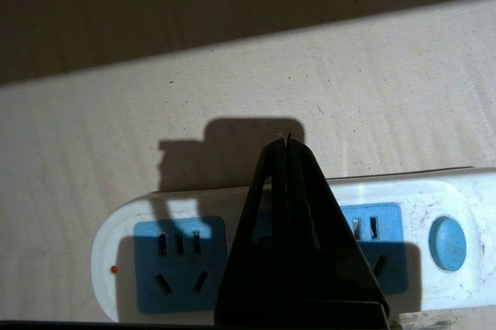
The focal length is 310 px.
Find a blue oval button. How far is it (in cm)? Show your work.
Pixel: (447, 244)
Endpoints: (447, 217), (447, 270)
Apparent size = 270 − 217 = 53 px
True size ≈ 2.0 cm
Distance = focal length × true size / apparent size = 310 × 2.0 / 53 = 11.7 cm
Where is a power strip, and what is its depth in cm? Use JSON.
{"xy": [478, 209], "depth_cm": 12.1}
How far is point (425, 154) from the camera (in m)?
0.142
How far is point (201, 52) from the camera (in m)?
0.148
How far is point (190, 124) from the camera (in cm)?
14.7
